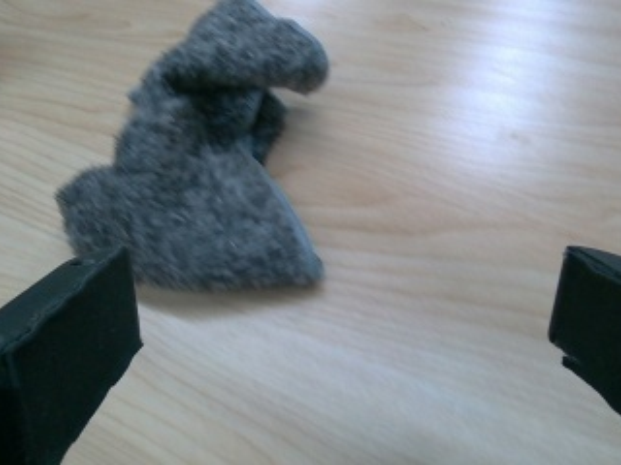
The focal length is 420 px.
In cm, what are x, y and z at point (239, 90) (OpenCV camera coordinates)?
(-3.5, -7.0, 20.6)

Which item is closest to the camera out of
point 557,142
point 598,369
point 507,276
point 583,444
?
point 598,369

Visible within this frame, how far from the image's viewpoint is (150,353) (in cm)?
16.7

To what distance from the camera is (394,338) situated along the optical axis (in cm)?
16.7

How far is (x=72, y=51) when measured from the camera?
0.30 meters

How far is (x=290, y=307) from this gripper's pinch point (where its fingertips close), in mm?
70

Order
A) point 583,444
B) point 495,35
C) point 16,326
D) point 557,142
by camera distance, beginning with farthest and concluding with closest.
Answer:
point 495,35
point 557,142
point 583,444
point 16,326

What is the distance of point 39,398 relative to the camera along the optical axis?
5.9 cm

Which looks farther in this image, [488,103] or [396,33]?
[396,33]

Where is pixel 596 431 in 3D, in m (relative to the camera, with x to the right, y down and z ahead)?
(0.098, 0.068, 0.144)

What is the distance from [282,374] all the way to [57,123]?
8.23 inches

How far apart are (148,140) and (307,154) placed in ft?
0.27

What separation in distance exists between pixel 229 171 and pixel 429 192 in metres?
0.10

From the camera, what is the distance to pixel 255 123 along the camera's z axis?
22.3 cm

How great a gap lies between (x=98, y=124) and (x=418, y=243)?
0.20m

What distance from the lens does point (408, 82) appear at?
263 mm

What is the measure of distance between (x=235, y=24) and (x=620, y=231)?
207 mm

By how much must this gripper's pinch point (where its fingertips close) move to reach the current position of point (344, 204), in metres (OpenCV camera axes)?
(0.009, -0.020, 0.095)

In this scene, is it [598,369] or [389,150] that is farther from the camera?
[389,150]

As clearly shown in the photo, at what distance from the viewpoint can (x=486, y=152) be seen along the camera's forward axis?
22.5 cm

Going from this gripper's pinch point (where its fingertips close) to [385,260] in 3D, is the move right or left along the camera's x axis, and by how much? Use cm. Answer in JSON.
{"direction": "right", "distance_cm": 2.5}

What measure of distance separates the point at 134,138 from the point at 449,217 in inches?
5.97

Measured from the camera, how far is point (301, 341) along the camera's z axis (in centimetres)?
16.7

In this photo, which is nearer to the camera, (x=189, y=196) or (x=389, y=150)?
(x=189, y=196)

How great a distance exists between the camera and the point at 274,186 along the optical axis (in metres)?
0.19

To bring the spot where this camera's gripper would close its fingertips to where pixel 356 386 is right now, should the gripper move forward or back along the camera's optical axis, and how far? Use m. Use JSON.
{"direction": "forward", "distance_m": 0.044}

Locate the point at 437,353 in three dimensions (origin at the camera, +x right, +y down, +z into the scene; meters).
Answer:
(0.049, 0.047, 0.162)
